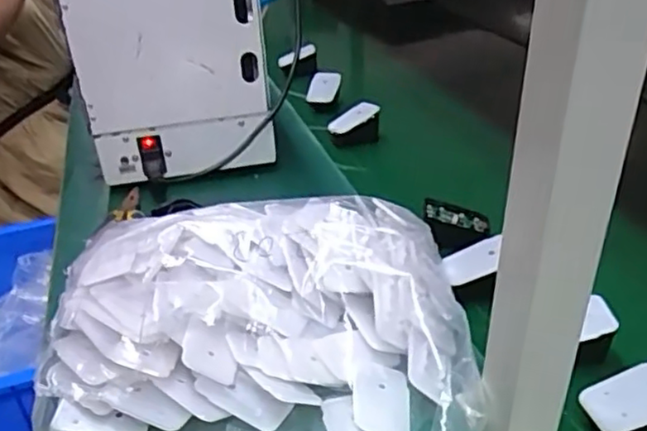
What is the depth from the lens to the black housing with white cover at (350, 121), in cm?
90.1
